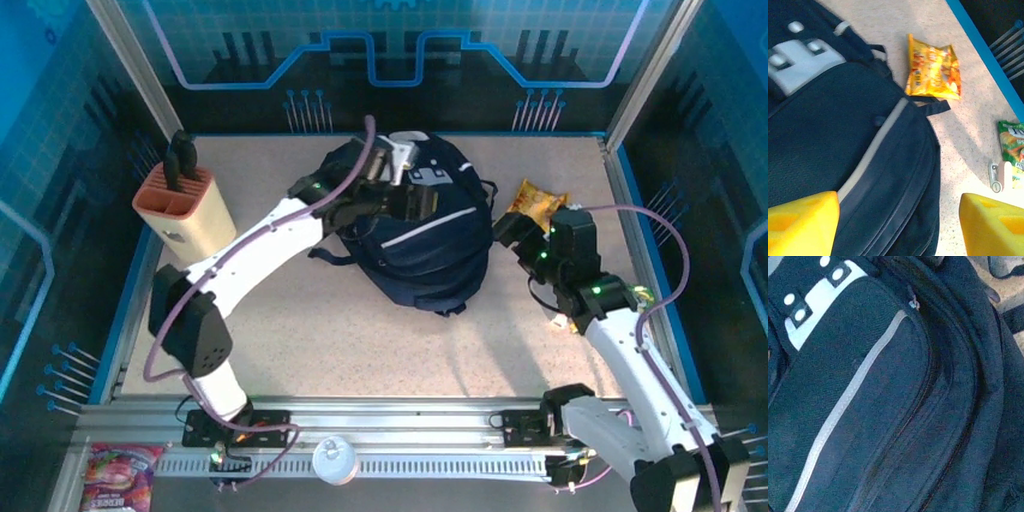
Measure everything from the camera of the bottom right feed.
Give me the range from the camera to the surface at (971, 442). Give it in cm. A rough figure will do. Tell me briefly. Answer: Around 22 centimeters.
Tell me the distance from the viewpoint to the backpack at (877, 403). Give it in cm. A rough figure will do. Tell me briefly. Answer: 25 centimeters.
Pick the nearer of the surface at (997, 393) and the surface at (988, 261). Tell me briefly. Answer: The surface at (997, 393) is closer.
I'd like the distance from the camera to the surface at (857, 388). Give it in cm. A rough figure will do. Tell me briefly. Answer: Looks like 26 centimeters.
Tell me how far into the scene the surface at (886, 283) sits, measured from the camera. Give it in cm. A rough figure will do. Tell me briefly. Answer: I'd say 29 centimeters.
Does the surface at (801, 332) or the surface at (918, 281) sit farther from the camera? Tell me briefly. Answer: The surface at (801, 332) is further away.
